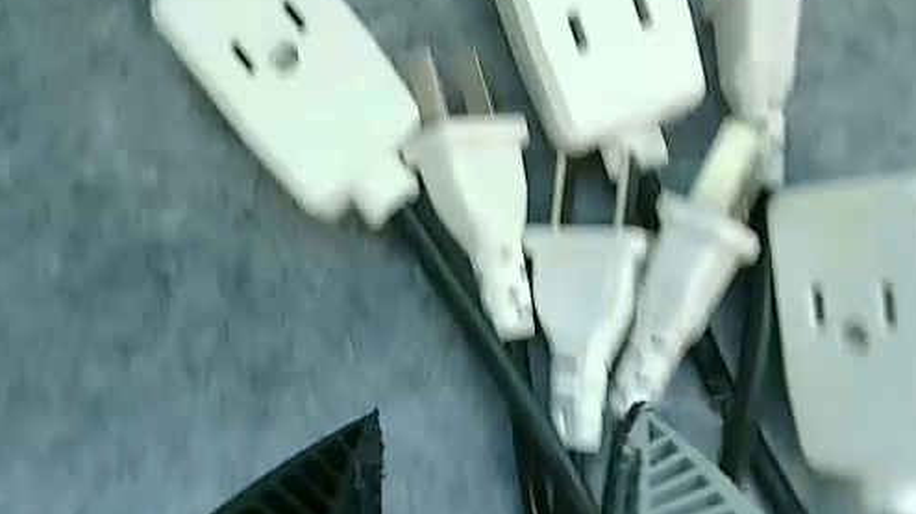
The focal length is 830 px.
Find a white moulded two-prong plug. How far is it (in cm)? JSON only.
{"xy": [705, 244], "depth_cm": 14.6}
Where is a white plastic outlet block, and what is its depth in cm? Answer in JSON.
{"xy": [887, 272], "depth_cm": 13.5}
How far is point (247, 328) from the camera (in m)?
0.160
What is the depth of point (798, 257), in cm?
14.7
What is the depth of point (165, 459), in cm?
16.1
